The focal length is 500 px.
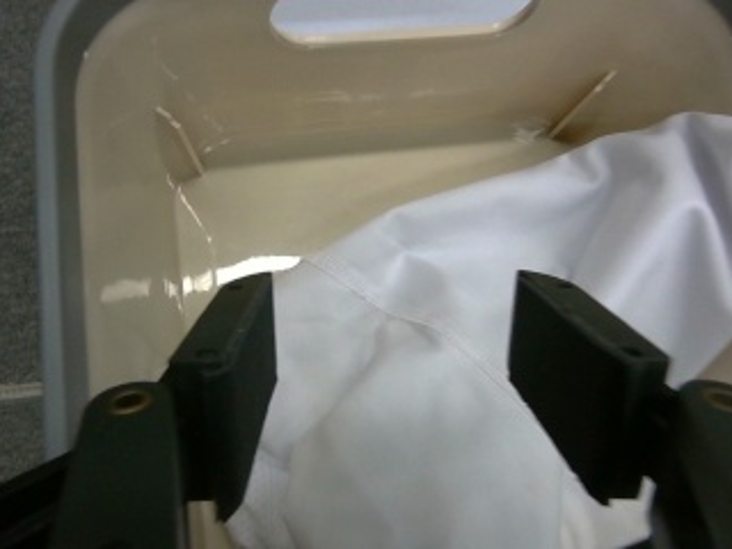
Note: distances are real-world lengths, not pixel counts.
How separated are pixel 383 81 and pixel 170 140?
79mm

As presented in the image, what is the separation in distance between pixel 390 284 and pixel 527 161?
0.09 metres

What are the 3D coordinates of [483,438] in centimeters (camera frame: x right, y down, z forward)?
(4.2, 5.8, 17.6)

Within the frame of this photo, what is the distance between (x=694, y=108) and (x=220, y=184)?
17.0cm

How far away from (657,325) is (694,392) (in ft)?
0.37

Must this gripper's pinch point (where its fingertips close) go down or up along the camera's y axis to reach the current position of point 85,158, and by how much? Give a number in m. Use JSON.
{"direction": "up", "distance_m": 0.036}

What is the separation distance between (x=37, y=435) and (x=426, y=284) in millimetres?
827

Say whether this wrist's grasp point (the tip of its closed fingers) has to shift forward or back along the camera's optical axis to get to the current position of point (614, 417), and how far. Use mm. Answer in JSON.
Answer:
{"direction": "back", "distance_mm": 41}

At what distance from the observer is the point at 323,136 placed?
200mm

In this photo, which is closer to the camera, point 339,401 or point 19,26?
point 339,401

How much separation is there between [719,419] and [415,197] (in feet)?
0.51

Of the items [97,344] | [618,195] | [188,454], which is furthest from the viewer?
[618,195]

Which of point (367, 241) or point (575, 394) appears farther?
point (367, 241)

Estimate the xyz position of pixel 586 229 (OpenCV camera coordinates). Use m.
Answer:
(0.079, -0.016, 0.180)

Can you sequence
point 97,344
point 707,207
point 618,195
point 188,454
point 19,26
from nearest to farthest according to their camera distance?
1. point 188,454
2. point 97,344
3. point 707,207
4. point 618,195
5. point 19,26

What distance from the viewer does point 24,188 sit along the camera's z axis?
0.85 metres

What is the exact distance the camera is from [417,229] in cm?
18.7

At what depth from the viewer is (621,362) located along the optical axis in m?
0.07

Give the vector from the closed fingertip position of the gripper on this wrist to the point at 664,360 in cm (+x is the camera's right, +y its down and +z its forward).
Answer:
(3.4, 0.4, -4.4)

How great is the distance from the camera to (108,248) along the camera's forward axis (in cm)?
12.3

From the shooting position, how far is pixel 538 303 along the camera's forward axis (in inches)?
3.68

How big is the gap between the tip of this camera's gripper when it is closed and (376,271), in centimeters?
7.1

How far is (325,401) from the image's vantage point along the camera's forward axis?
0.18 metres

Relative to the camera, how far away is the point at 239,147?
7.65 inches

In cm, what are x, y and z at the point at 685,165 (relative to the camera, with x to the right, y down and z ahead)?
(9.7, -3.3, 15.2)

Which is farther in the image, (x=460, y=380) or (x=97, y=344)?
(x=460, y=380)

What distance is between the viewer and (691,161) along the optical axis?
152mm
